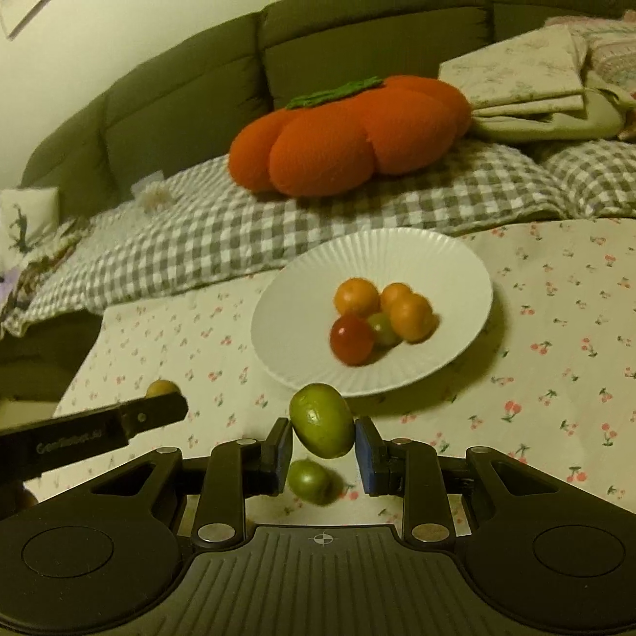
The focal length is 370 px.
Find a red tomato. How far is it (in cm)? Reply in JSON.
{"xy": [352, 338], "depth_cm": 27.4}
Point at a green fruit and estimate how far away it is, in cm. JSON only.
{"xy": [319, 414], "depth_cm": 13.6}
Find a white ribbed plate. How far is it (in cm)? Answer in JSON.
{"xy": [295, 314], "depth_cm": 34.6}
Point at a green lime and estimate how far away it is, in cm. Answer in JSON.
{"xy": [308, 480], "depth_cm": 22.4}
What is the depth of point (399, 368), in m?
0.260
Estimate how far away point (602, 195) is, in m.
0.321
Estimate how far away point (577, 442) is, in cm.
19.6
